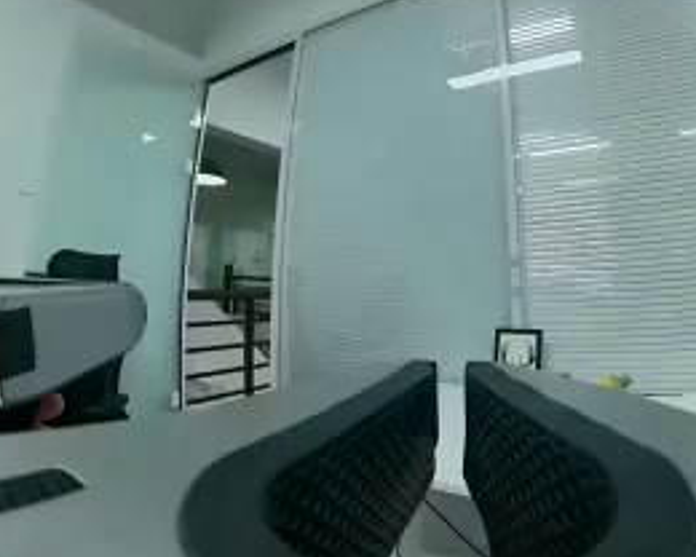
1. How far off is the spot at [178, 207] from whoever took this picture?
2.64 metres.
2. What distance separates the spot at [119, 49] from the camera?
2.24 metres.
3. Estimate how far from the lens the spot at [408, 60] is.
1.53 metres.
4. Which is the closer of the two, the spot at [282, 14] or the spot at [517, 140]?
The spot at [517, 140].
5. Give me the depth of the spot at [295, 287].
1.94 metres.
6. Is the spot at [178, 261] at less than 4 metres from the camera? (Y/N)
Y.
